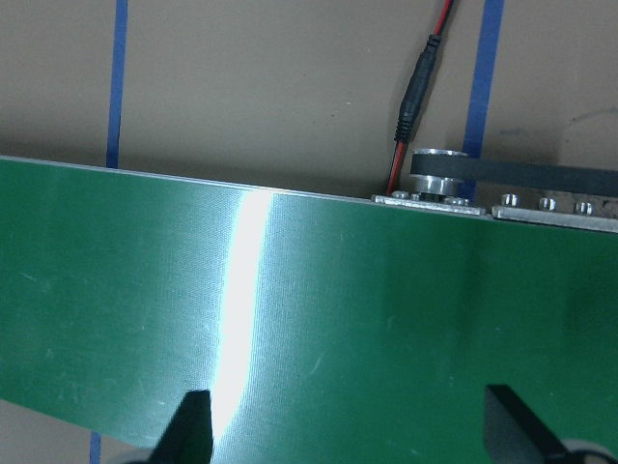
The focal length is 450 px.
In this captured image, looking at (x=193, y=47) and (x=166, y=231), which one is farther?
(x=193, y=47)

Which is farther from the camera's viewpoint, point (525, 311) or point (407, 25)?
point (407, 25)

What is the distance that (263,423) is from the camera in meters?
0.226

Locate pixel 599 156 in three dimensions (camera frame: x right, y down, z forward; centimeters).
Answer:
(14.7, -3.8, 23.0)

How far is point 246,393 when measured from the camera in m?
0.227

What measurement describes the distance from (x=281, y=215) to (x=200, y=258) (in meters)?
0.051

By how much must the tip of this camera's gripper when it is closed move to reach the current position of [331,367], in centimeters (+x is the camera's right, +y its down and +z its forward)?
(-0.3, 0.6, 5.4)

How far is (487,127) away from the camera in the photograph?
24.5 centimetres

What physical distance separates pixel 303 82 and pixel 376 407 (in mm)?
188

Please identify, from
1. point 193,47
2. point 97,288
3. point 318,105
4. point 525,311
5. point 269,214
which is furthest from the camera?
point 193,47

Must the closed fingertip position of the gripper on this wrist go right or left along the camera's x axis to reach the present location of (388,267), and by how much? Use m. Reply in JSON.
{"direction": "right", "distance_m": 0.023}

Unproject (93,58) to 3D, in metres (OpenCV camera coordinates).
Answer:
(-0.159, -0.122, 0.319)

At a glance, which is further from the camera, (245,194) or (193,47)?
(193,47)

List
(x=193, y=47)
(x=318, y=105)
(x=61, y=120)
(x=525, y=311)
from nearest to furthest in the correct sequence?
1. (x=525, y=311)
2. (x=318, y=105)
3. (x=193, y=47)
4. (x=61, y=120)

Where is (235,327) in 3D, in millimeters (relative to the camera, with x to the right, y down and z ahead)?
(-40, 50, 227)

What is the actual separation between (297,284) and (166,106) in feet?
0.554

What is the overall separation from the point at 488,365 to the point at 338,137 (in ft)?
0.494

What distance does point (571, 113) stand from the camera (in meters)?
0.232

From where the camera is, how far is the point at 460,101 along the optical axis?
24.8 cm

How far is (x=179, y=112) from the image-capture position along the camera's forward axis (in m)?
0.301

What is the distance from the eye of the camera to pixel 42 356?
0.265m

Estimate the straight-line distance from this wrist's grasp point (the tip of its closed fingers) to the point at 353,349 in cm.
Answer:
5.1

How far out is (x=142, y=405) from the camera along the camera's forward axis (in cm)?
24.6

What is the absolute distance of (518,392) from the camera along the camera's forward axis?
191mm

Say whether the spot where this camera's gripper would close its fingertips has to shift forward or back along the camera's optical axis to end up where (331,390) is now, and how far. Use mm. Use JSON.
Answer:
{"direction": "forward", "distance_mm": 54}

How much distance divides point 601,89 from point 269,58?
18.6 centimetres

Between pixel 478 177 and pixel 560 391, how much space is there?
97 millimetres
